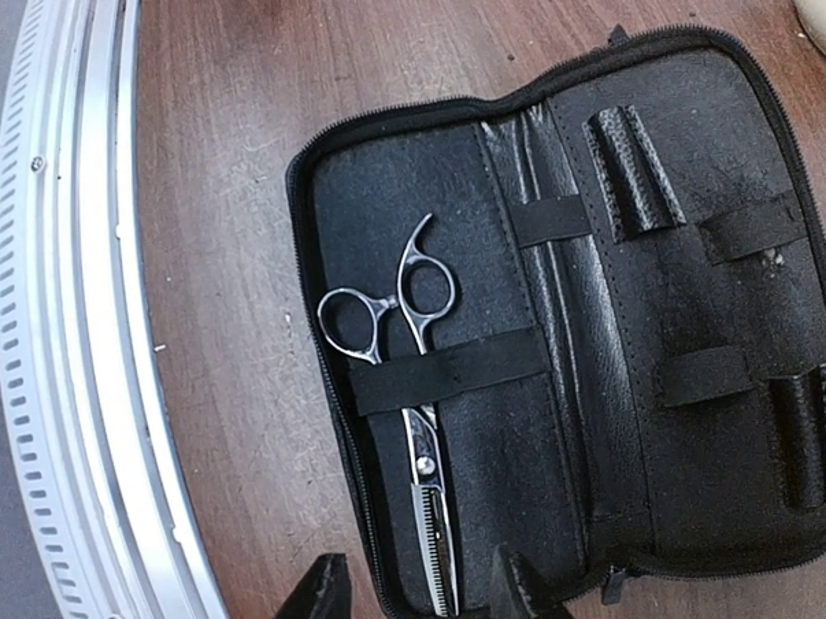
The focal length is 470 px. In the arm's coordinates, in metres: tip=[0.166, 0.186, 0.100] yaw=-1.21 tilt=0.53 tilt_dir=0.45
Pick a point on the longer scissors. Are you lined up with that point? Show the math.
Longer scissors: at (422, 427)
Spot straight below the gripper: (431, 490)
Gap right in the picture ≈ -0.003 m
Gap up in the picture ≈ 0.024 m
Picture right, in the arm's axes = (cos(yaw), sin(yaw)) = (cos(-1.21), sin(-1.21)) = (0.353, -0.936)
Picture up, in the arm's axes = (-sin(yaw), cos(yaw)) = (0.936, 0.353)
Move = gap right · picture right + gap up · picture up = -0.003 · (0.353, -0.936) + 0.024 · (0.936, 0.353) = (0.021, 0.011) m
New position = tip + move = (0.166, 0.186) + (0.021, 0.011) = (0.187, 0.197) m
Distance to move = √(0.021² + 0.011²) = 0.024 m
Lined up (within 0.02 m)? 0.024 ≥ 0.02, so no
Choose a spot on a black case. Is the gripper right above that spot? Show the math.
Black case: at (629, 377)
Spot straight below the gripper: (431, 490)
Gap right in the picture ≈ 0.080 m
Gap up in the picture ≈ 0.040 m
Picture right, in the arm's axes = (cos(yaw), sin(yaw)) = (cos(-1.21), sin(-1.21)) = (0.353, -0.936)
Picture up, in the arm's axes = (-sin(yaw), cos(yaw)) = (0.936, 0.353)
Move = gap right · picture right + gap up · picture up = 0.080 · (0.353, -0.936) + 0.040 · (0.936, 0.353) = (0.066, -0.061) m
New position = tip + move = (0.166, 0.186) + (0.066, -0.061) = (0.232, 0.125) m
Distance to move = √(0.066² + (-0.061)²) = 0.090 m
Lined up (within 0.02 m)? 0.090 ≥ 0.02, so no
